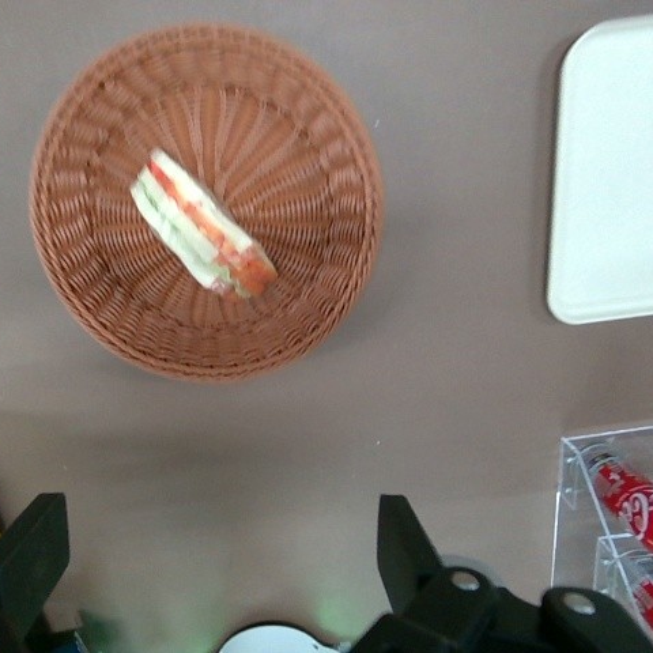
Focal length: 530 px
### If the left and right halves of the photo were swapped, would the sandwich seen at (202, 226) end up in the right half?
yes

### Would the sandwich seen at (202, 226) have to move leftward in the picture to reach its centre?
no

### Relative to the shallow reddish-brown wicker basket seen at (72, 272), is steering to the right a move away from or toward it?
away from

